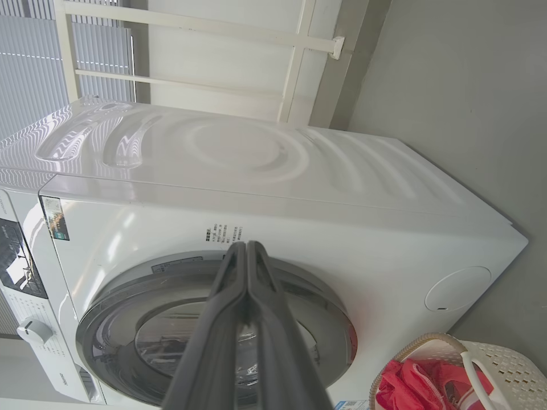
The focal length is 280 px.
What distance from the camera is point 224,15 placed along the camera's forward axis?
43.83 inches

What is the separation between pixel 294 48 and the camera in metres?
1.141

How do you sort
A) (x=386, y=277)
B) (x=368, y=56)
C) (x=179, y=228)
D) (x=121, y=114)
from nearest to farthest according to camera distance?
(x=179, y=228) → (x=386, y=277) → (x=121, y=114) → (x=368, y=56)

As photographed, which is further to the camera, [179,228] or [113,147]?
[113,147]

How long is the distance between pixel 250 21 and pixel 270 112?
0.355 meters

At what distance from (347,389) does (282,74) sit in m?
1.156

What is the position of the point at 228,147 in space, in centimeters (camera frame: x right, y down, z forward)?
(-9.4, -11.7, 57.3)

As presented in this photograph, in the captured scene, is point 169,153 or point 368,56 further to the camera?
point 368,56

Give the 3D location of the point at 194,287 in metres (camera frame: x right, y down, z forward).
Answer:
(-0.109, 0.113, 0.366)

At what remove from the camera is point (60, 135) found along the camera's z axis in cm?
46.5

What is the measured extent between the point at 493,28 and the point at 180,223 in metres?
0.682

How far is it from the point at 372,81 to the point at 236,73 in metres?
0.546

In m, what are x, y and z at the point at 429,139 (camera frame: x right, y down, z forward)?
(0.367, -0.153, 0.721)

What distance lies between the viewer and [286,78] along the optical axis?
1.209 m

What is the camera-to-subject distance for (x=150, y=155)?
1.535 ft

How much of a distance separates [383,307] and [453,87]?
511mm

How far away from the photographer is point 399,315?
49.5cm

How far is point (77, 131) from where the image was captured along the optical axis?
0.496 metres

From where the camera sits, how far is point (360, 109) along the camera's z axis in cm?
107.1

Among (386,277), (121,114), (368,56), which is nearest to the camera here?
(386,277)

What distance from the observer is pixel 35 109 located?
1.078 m

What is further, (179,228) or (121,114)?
(121,114)

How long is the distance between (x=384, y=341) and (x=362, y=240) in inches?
10.13
